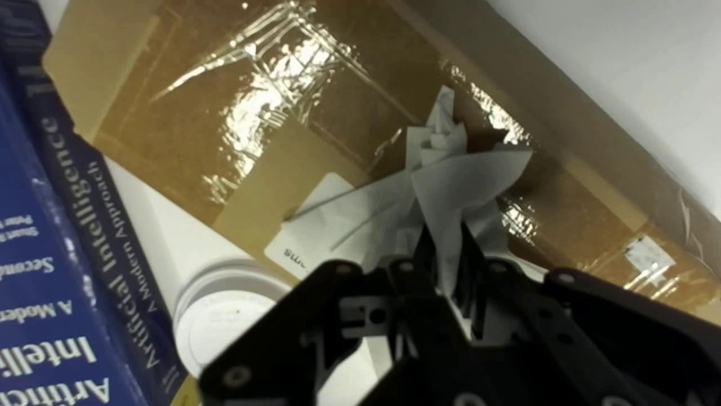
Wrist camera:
Along the viewing direction, how far away is the surface at [323, 66]? Use mm. A rough figure will do. Number only. -> 147
Tell me how far it is between the surface at [490, 304] and the tissue near [456, 180]. Use mm. A rough figure will do. Number only. -> 50
Is the surface at [338, 219] in excess of 80 mm from the lens? -> Yes.
Is the tissue near [456, 180] further away from the camera than the book near [67, 270]? -> No.
Pick the nearer of the surface at [588, 84] and the surface at [490, 304]. -> surface at [490, 304]
What's the as-the-crow-flies distance from the surface at [338, 219] to the book near [67, 270]? Use mm. A rough figure will do. Number only. -> 132
Tell me how far it is between the surface at [375, 34] and the surface at [323, 66]. Use mm. A rough figure will do. Number only. -> 22
